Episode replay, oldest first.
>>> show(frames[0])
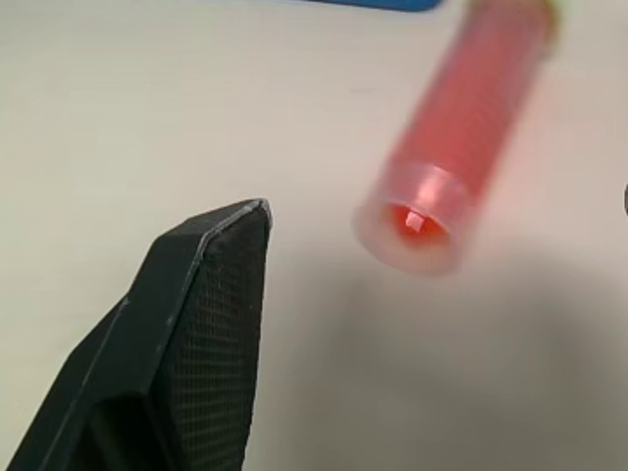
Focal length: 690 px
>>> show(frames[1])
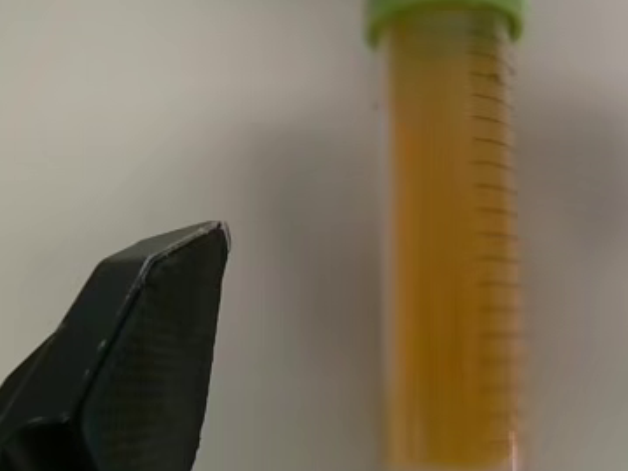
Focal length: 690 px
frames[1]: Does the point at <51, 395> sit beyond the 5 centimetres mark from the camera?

Yes.

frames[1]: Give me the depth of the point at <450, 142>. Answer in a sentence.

From where the picture was taken, the point at <450, 142> is about 12.0 centimetres away.

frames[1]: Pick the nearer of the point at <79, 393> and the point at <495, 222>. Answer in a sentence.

Between the point at <495, 222> and the point at <79, 393>, the nearer to the camera turns out to be the point at <79, 393>.

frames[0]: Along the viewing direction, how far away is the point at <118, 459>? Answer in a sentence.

The range from the camera to the point at <118, 459> is 6.5 centimetres.

